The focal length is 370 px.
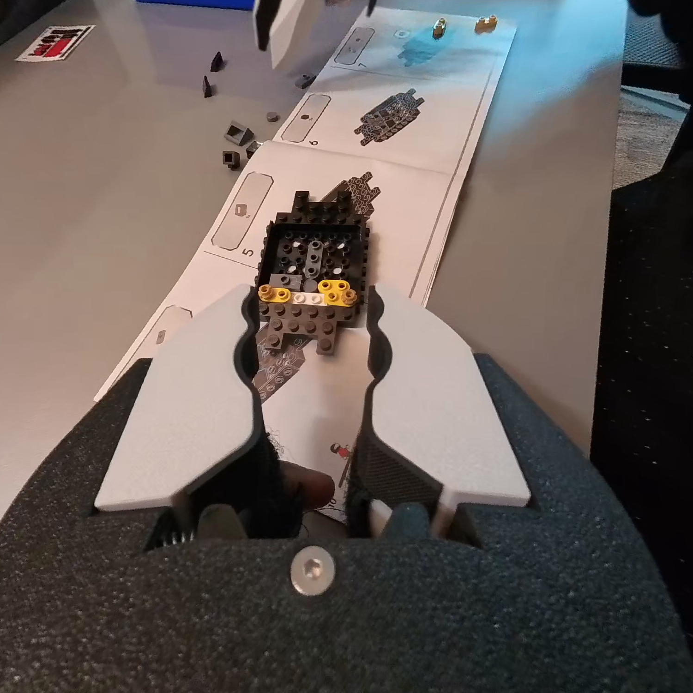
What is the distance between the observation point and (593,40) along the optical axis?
0.887 ft

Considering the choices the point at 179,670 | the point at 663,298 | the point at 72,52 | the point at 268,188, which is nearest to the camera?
the point at 179,670

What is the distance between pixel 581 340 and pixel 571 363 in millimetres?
13

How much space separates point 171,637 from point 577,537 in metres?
0.058

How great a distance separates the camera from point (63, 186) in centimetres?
22.7

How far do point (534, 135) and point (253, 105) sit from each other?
19.4cm

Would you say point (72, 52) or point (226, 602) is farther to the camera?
point (72, 52)

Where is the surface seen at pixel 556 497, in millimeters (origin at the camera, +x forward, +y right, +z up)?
(68, 34, -24)

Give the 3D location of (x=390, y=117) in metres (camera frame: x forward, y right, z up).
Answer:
(0.241, 0.028, 0.157)

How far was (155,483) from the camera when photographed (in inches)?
2.55

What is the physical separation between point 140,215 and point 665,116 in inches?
67.87

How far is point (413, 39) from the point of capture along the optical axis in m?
0.281

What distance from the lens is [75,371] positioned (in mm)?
172

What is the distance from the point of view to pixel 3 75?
29.1cm

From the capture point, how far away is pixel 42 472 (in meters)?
0.065

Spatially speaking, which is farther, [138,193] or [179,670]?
[138,193]

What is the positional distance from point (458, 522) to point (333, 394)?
10.2 centimetres

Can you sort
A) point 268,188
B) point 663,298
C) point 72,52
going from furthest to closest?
point 72,52, point 268,188, point 663,298

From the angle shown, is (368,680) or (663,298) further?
(663,298)

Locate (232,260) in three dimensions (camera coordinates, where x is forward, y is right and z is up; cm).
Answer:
(19.7, -6.5, 4.9)

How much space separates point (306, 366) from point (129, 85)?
299mm

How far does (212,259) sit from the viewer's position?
19.8 cm

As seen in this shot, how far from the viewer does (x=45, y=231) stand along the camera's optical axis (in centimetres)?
21.0
